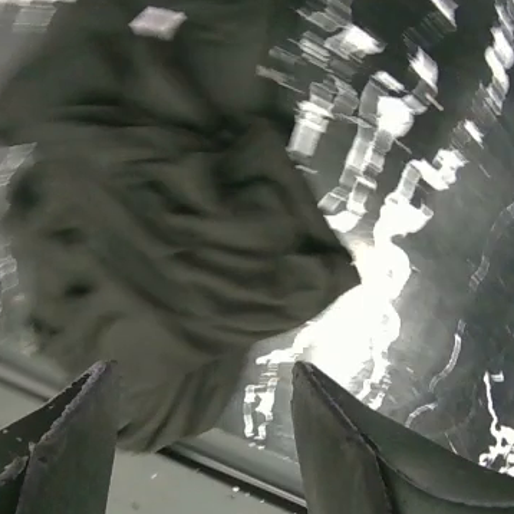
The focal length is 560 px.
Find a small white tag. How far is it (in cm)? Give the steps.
Position in the image: (155, 22)
Edge pixels: (133, 19), (178, 26)
Size in pixels = √((178 - 133)² + (26 - 19)²) = 46 px
Physical size ≈ 2.7 cm
Depth = focal length × physical size / size in pixels = 560 × 2.7 / 46 = 32.9 cm
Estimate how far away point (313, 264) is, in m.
0.347
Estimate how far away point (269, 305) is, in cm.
36.1
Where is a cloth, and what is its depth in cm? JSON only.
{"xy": [175, 244], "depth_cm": 33.9}
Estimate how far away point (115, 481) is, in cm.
47.7
